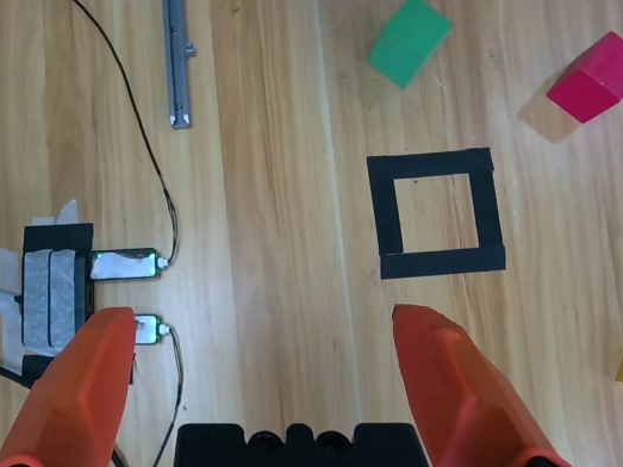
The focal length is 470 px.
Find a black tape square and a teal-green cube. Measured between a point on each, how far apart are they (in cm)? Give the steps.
Black tape square: pixel (428, 164), depth ≈ 38.3 cm
Teal-green cube: pixel (410, 41), depth ≈ 34.8 cm
Difference in the image plane ≈ 8.8 cm
Depth difference = 38.3 - 34.8 = 3.5 cm
Distance = √(difference in the image plane² + depth difference²) = √(8.8² + 3.5²) = 9.5 cm
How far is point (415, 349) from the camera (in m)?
0.13
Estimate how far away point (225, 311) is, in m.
0.37
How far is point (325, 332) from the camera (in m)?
0.37
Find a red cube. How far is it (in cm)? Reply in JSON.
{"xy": [591, 80], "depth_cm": 34.9}
